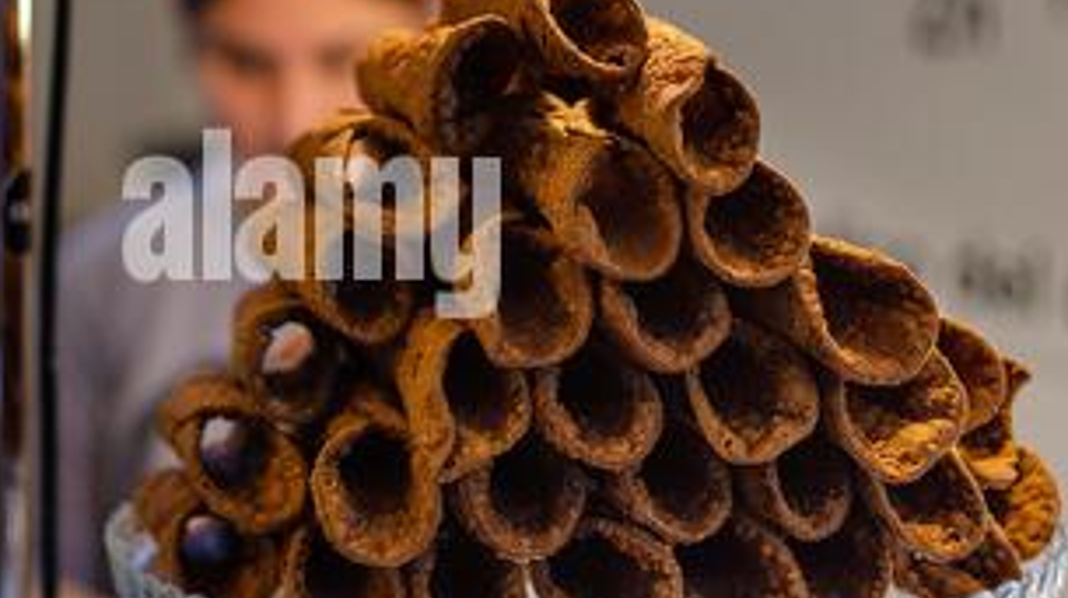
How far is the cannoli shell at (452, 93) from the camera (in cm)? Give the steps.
Edge pixels: (356, 79), (527, 79)
Physical size ≈ 5.7 cm
Apparent size = 527 - 356 = 171 px
Focal length ≈ 1850 px
Depth = focal length · physical size / apparent size = 1850 · 5.7 / 171 = 61.7 cm
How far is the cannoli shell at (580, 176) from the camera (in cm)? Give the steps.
Edge pixels: (517, 114), (671, 268)
Physical size ≈ 6.7 cm
Apparent size = √((671 - 517)² + (268 - 114)²) = 218 px
Depth = focal length · physical size / apparent size = 1850 · 6.7 / 218 = 56.9 cm
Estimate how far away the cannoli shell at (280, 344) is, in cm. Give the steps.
Edge pixels: (238, 302), (330, 404)
Physical size ≈ 4.7 cm
Apparent size = √((330 - 238)² + (404 - 302)²) = 137 px
Depth = focal length · physical size / apparent size = 1850 · 4.7 / 137 = 63.5 cm
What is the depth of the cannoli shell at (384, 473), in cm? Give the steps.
Edge pixels: (375, 397), (375, 568)
Physical size ≈ 5.5 cm
Apparent size = 568 - 397 = 171 px
Depth = focal length · physical size / apparent size = 1850 · 5.5 / 171 = 59.5 cm
